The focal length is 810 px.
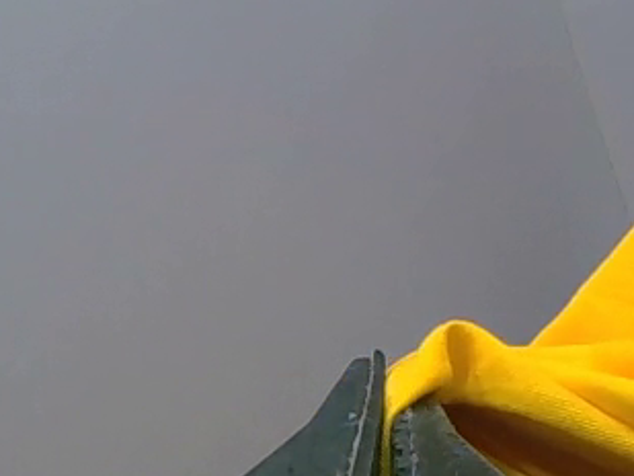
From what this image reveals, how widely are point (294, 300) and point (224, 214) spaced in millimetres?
93

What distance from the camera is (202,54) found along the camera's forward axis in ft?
1.971

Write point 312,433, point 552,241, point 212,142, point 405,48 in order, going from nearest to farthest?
point 312,433, point 212,142, point 405,48, point 552,241

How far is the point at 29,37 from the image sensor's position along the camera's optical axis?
53.4 centimetres

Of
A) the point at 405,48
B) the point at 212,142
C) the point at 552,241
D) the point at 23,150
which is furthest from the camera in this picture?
the point at 552,241

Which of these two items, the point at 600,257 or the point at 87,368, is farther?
the point at 600,257

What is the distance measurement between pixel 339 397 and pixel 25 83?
46.5 centimetres

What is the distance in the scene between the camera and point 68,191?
1.800 feet

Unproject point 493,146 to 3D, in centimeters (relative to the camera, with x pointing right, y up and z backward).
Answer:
(17.2, 8.8, -77.6)

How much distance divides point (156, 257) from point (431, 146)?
279mm

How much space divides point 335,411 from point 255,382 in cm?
52.6

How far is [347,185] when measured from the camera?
2.227 ft

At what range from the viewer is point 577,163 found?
33.50 inches

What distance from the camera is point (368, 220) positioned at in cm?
69.2

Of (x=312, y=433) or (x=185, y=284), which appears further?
(x=185, y=284)

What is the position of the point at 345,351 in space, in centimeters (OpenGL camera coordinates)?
(2.5, -9.7, -68.3)

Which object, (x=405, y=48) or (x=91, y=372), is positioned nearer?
(x=91, y=372)

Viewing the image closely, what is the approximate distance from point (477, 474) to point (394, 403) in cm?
3.2

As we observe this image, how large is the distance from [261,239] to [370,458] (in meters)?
0.536

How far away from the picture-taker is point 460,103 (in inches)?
29.39

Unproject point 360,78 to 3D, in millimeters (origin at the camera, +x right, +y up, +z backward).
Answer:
(37, 132, -681)

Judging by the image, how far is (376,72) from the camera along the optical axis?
2.267 ft

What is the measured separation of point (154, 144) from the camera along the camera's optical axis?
1.909 ft
